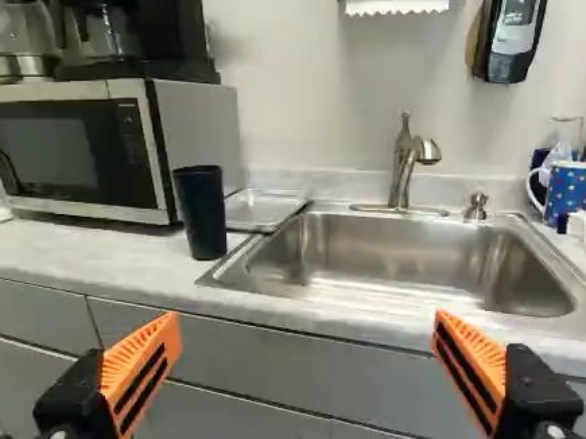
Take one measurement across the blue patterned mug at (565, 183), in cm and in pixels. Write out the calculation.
Real size ≈ 11.2 cm
Endpoints: (554, 164), (579, 208)
Apparent size = √((579 - 554)² + (208 - 164)²) = 51 px
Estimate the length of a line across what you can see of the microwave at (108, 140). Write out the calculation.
Real size ≈ 29.7 cm
Endpoints: (108, 80), (108, 218)
Apparent size = 218 - 80 = 138 px
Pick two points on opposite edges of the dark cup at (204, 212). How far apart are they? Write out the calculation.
Real size ≈ 7.3 cm
Endpoints: (182, 215), (224, 210)
Apparent size = √((224 - 182)² + (215 - 210)²) = 42 px
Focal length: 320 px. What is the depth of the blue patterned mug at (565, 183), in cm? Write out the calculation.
Distance from the camera = focal length × real size / apparent size = 320 × 11.2 / 51 = 70.3 cm
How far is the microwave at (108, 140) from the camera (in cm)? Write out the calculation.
Distance from the camera = focal length × real size / apparent size = 320 × 29.7 / 138 = 68.9 cm
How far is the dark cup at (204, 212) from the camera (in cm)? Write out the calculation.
Distance from the camera = focal length × real size / apparent size = 320 × 7.3 / 42 = 55.6 cm
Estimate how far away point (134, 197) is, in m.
0.702
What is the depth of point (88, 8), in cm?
67.6
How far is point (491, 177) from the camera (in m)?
0.867
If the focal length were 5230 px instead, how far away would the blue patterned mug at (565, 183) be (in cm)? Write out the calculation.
Distance from the camera = focal length × real size / apparent size = 5230 × 11.2 / 51 = 1148.5 cm
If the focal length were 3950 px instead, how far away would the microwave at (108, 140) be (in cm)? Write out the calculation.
Distance from the camera = focal length × real size / apparent size = 3950 × 29.7 / 138 = 850.1 cm
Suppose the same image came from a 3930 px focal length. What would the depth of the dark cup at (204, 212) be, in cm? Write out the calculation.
Distance from the camera = focal length × real size / apparent size = 3930 × 7.3 / 42 = 683.1 cm
